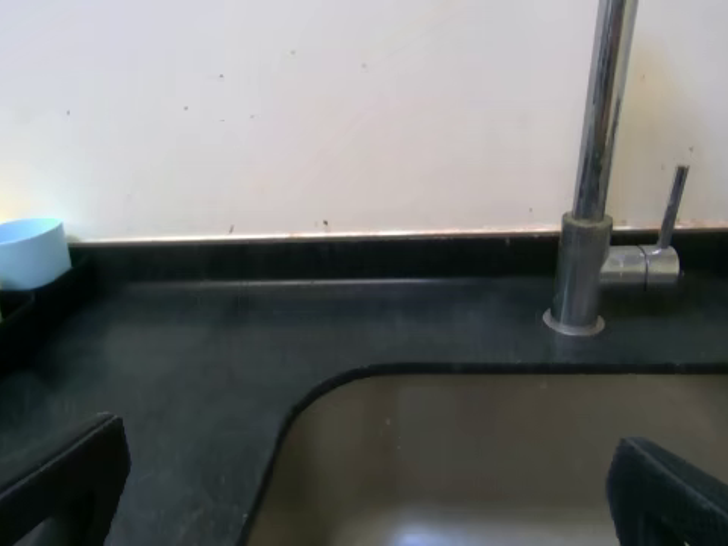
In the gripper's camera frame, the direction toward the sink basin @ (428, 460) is down.
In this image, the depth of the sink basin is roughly 0.401 m.
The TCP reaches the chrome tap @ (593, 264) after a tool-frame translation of 0.173 m right, 0.100 m down and 0.282 m forward.
